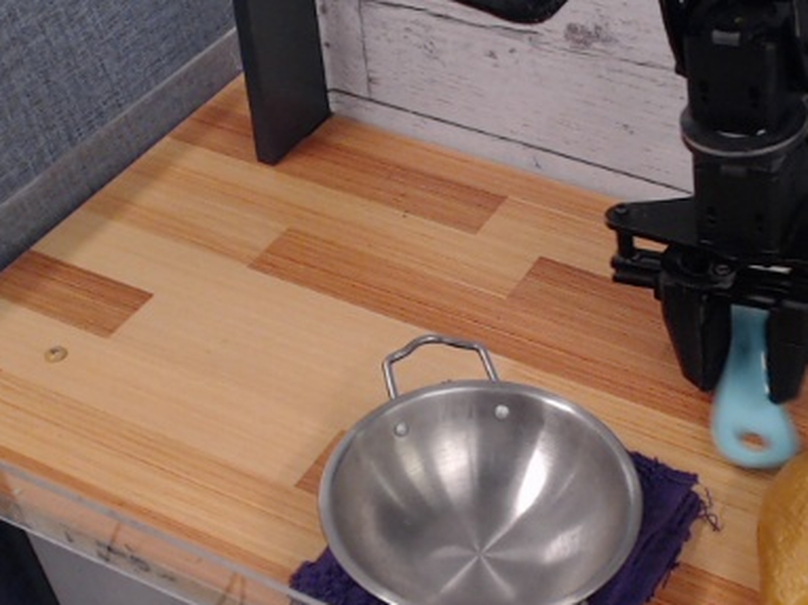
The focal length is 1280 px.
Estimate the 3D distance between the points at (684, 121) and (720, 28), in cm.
3.6
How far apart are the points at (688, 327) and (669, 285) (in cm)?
1.9
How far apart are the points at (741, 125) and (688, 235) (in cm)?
5.5
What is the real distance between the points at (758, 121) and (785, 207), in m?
0.039
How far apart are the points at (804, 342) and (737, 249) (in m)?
0.041
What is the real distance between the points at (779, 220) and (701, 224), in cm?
2.7
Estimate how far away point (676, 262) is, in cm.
44.9
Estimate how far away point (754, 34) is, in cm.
37.3
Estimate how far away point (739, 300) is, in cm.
45.0
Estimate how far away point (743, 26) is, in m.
0.377
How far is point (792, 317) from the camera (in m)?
0.432
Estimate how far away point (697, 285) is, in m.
0.447
